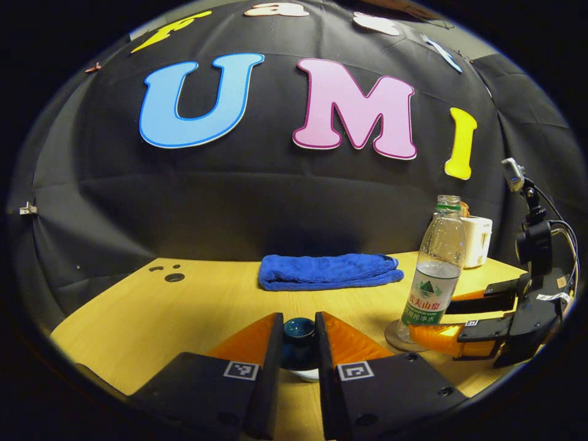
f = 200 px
Judge whether the point at (166, 257) lies more than 100 cm away from the camera. Answer yes or no.
=> No.
Is the point at (270, 302) located more distant from the camera compared to the point at (287, 255)? Answer yes or no.
=> No.
From this vantage point, how far off is the point at (289, 263) in centimetres?
=> 49.5 cm.
Report the depth value at the point at (433, 141). Answer in centimetres.
=> 41.6 cm.
What's the camera's distance to the point at (430, 186) in centimetres?
=> 46.7 cm.
